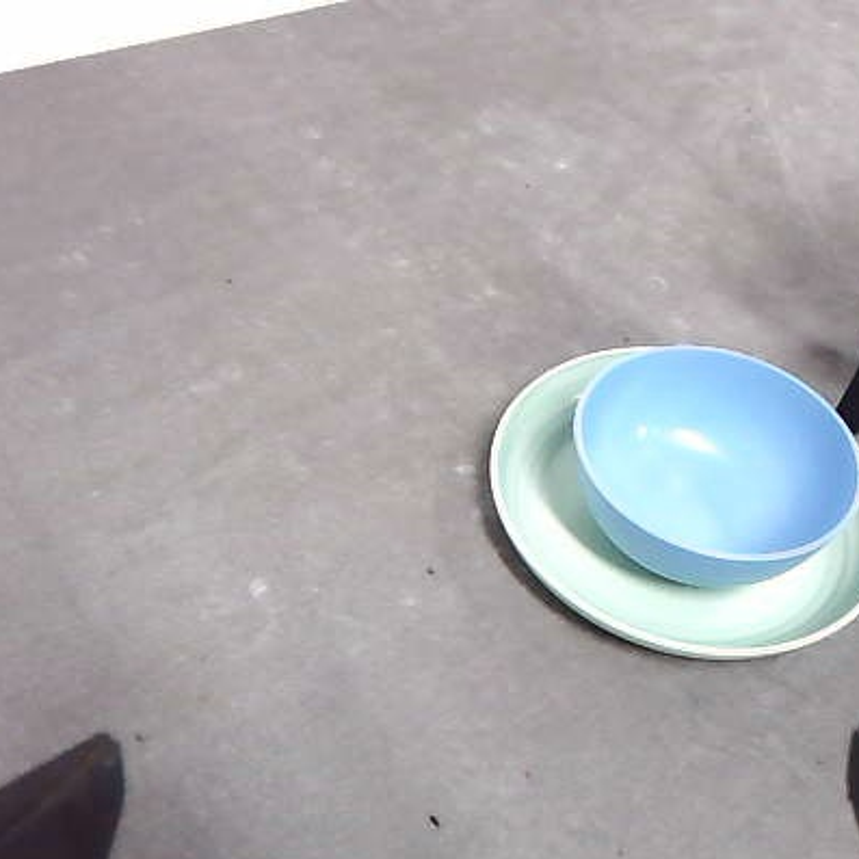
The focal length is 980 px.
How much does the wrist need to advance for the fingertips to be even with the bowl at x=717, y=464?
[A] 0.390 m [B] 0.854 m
A
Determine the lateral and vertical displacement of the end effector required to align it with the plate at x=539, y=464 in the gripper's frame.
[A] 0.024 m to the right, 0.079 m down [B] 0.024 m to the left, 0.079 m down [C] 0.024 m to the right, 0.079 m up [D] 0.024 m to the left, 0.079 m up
A
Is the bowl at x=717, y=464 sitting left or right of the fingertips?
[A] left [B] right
B
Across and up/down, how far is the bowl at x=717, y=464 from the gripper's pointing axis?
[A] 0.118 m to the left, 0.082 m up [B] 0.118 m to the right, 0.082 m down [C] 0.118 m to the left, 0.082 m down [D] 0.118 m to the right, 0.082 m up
B
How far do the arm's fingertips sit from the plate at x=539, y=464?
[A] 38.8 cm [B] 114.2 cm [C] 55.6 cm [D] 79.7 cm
A
